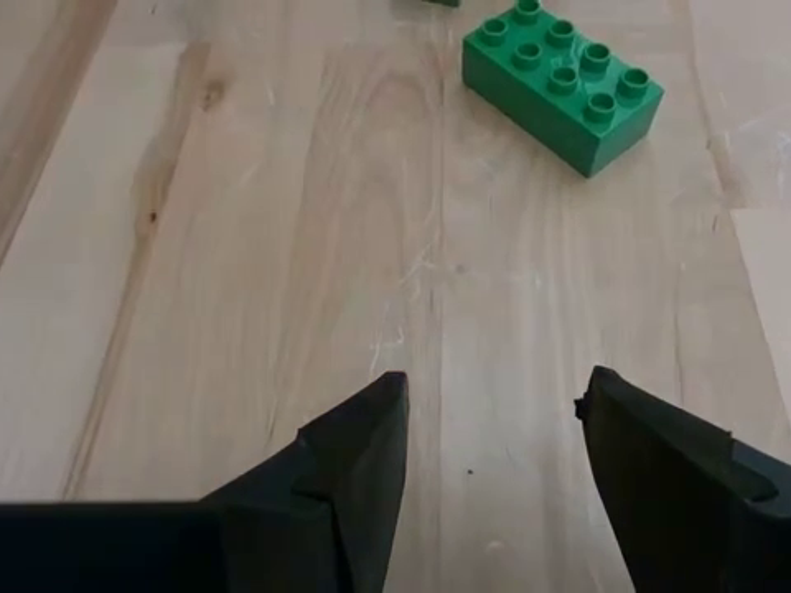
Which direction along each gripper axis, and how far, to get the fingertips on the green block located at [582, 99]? Right 3.2 cm, up 5.6 cm and forward 8.6 cm
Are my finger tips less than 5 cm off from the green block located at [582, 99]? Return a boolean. False
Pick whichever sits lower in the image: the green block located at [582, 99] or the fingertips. The fingertips
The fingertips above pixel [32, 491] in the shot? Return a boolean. True
